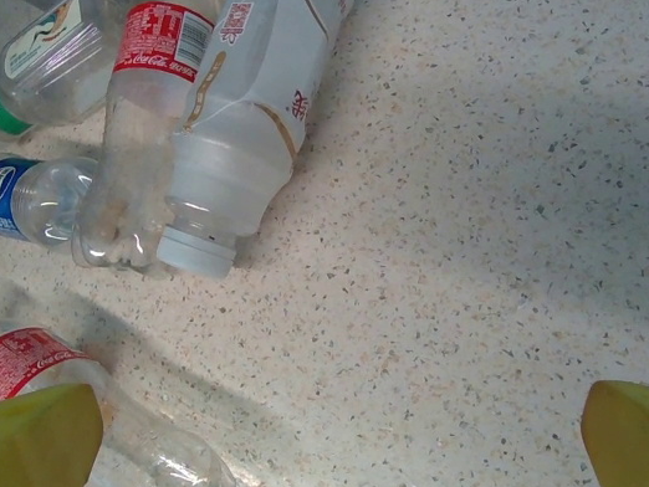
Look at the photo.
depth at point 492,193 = 23.8 cm.
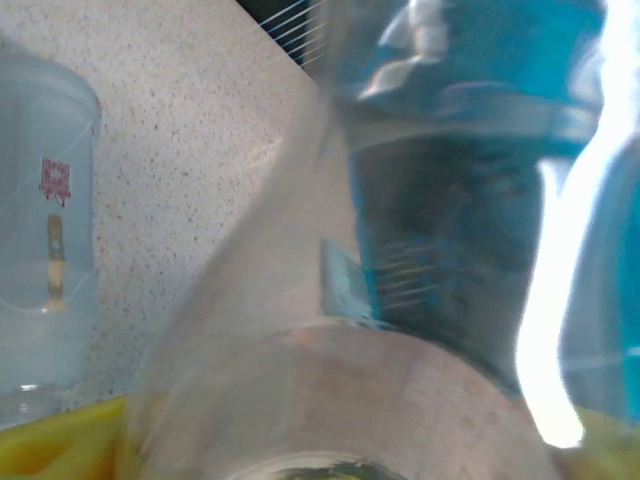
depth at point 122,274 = 32.2 cm.
